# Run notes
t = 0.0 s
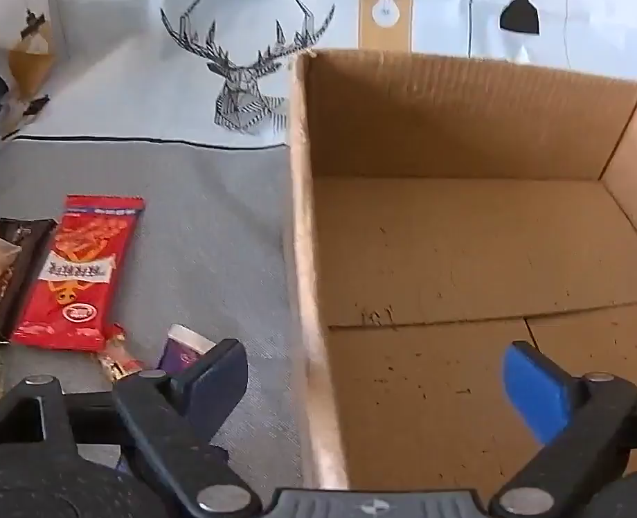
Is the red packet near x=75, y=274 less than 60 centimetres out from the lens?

Yep

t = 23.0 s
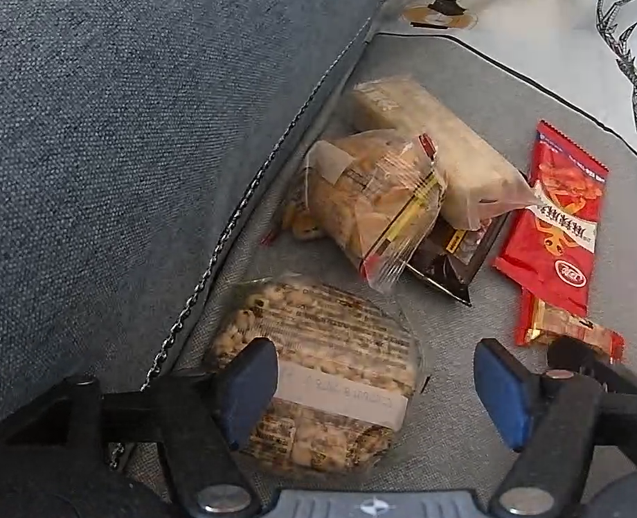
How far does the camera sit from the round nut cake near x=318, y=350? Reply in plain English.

In camera coordinates, the round nut cake near x=318, y=350 has a depth of 19.5 centimetres.

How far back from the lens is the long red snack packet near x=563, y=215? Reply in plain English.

The z-distance from the camera to the long red snack packet near x=563, y=215 is 29.2 centimetres.

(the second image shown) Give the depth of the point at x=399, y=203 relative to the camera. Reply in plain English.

The photo places the point at x=399, y=203 at a depth of 21.7 centimetres.

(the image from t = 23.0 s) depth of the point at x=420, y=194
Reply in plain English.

The point at x=420, y=194 lies at roughly 21.8 centimetres from the camera.

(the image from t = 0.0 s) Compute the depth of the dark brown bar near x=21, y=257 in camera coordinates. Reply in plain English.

The photo places the dark brown bar near x=21, y=257 at a depth of 32.3 centimetres.

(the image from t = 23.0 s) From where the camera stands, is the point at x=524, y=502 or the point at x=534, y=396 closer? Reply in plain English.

Looking at the point at x=524, y=502 and the point at x=534, y=396, the camera sits closer to the point at x=524, y=502.

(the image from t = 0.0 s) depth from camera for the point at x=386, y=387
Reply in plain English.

The z-distance from the camera to the point at x=386, y=387 is 27.2 centimetres.

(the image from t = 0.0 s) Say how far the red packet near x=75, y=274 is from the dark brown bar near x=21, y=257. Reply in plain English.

The actual distance between the red packet near x=75, y=274 and the dark brown bar near x=21, y=257 is close to 4.8 centimetres.

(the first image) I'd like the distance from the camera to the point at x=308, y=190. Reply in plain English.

Looking through the camera, the point at x=308, y=190 is about 21.4 centimetres away.

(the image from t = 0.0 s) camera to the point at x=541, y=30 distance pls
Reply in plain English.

The distance from the camera to the point at x=541, y=30 comes out to 54.3 centimetres.

